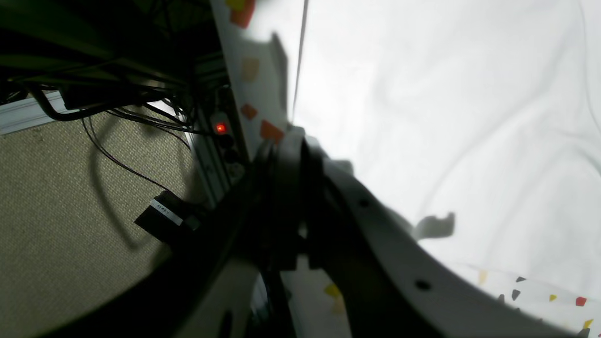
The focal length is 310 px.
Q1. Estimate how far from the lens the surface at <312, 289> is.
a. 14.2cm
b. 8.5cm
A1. a

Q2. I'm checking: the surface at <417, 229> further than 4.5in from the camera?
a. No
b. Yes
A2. b

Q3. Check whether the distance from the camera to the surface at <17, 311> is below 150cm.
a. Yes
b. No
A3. a

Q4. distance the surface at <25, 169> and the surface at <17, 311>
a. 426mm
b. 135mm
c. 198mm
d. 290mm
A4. a

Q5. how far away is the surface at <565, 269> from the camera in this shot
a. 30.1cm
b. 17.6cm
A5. b

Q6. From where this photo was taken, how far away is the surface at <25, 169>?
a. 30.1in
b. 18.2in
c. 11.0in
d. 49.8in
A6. a

